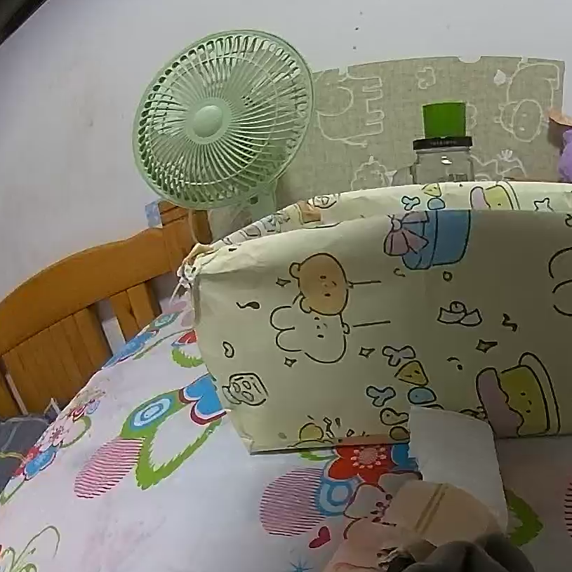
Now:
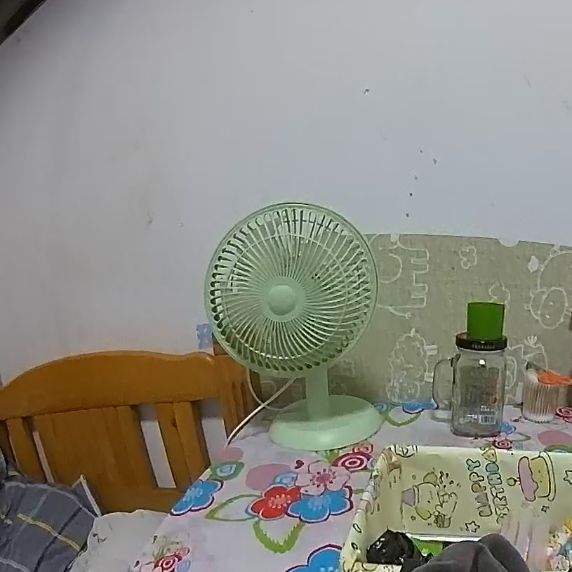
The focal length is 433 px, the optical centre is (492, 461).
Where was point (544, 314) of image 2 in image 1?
[518, 127]
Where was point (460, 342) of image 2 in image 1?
[418, 144]
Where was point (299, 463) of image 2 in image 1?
hidden
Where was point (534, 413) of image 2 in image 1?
hidden
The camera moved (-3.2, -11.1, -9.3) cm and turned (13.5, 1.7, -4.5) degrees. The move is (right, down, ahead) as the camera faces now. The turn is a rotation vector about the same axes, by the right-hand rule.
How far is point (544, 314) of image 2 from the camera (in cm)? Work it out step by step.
Match in image 1: (518, 127)
Lens distortion: too large to triangulate
Estimated depth ≈ 68.5 cm
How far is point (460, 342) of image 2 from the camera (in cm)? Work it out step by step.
Match in image 1: (418, 144)
Lens distortion: too large to triangulate
Estimated depth ≈ 56.1 cm
